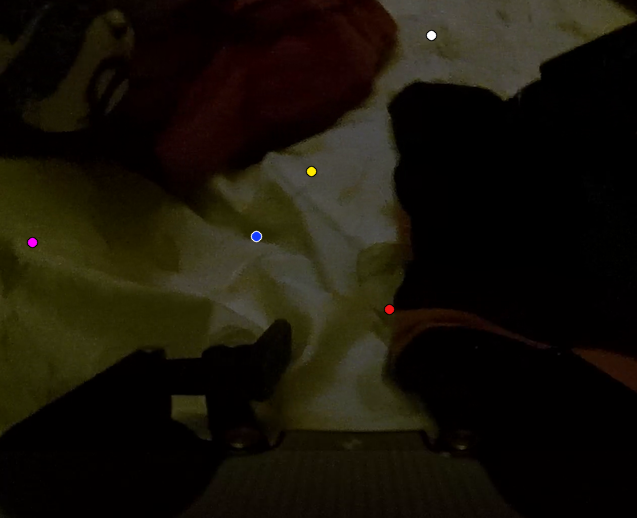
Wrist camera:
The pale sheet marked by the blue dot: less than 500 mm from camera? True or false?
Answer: True
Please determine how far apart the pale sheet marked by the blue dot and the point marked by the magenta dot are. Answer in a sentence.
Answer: A straight line from the pale sheet marked by the blue dot to the point marked by the magenta dot would be 136 mm long.
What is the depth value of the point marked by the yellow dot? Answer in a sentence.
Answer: From the lens, the point marked by the yellow dot is about 241 mm away.
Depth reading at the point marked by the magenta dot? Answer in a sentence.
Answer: In this image, the depth of the point marked by the magenta dot is roughly 120 mm.
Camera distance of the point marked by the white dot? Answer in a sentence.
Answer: The distance from the camera to the point marked by the white dot is 370 mm.
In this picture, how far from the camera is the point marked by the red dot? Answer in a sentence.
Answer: The point marked by the red dot lies at roughly 169 mm from the camera.
